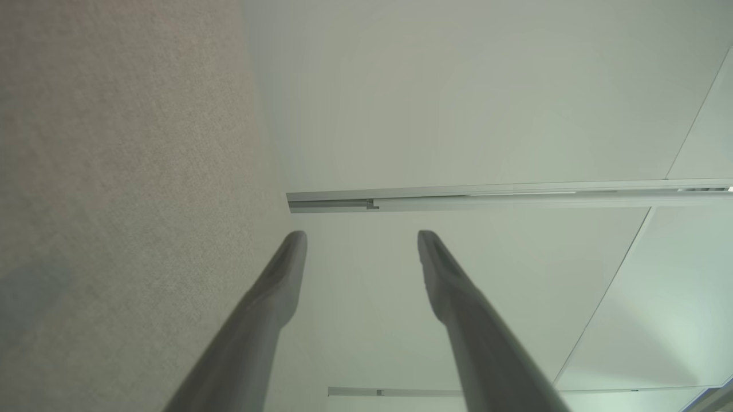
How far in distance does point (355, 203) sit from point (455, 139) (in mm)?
298

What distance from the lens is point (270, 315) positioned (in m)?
0.074

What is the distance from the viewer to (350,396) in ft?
4.113

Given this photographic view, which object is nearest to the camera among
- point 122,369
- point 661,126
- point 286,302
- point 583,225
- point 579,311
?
point 286,302

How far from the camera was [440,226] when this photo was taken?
2.579 ft

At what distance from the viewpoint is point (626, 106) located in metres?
0.603

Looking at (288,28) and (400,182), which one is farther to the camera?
(400,182)

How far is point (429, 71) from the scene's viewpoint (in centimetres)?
57.6

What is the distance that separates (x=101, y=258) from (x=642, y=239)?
3.802 feet

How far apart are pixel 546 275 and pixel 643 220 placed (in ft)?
0.987

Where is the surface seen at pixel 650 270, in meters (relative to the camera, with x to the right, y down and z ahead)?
(0.909, 0.172, 0.865)

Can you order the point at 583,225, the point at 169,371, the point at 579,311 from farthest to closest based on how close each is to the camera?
the point at 579,311 → the point at 583,225 → the point at 169,371

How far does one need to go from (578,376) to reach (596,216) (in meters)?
0.862

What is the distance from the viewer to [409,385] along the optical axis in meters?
1.215

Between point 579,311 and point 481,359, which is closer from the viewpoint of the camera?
point 481,359

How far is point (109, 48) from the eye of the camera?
0.133 metres

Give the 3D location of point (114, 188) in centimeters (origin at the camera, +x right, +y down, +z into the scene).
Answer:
(-12.8, -1.4, 13.6)

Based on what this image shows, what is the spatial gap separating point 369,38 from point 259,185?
413 millimetres

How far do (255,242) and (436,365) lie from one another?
110.1 centimetres

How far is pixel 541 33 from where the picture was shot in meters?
0.533

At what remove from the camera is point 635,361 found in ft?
3.701

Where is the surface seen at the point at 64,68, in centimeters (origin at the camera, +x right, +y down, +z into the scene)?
(-13.2, -6.4, 11.3)

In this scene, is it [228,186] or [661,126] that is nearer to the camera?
[228,186]
